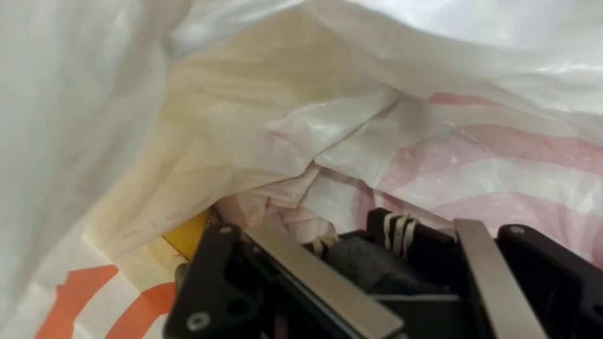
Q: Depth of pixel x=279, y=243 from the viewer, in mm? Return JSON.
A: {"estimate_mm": 115}
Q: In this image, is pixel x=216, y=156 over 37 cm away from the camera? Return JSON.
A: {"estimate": false}
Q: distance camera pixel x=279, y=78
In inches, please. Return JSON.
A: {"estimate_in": 7.5}
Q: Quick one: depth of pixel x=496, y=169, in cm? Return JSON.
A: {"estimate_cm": 20.0}
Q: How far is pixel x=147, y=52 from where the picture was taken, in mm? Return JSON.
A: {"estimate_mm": 180}
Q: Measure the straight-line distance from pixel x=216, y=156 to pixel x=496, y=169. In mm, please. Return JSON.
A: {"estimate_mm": 163}
